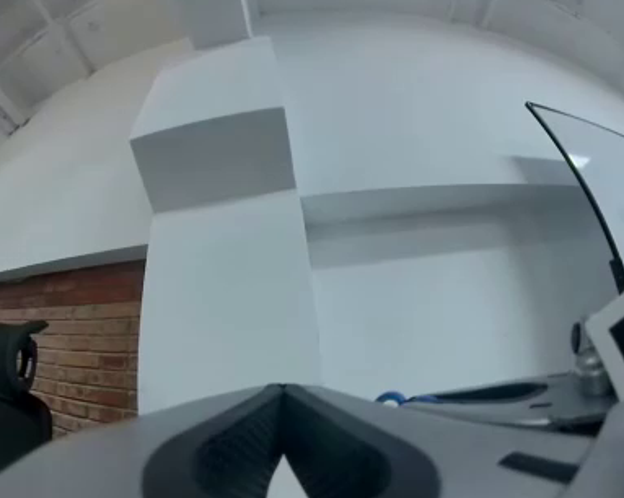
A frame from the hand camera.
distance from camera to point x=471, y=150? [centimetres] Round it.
Approx. 73 cm
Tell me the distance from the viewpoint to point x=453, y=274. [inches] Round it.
Approx. 28 in
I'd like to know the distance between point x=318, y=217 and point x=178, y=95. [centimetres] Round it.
Approx. 54 cm
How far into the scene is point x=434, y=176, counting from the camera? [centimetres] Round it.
Approx. 67 cm
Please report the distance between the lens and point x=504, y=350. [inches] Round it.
Approx. 24 in
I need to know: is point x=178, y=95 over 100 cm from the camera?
No
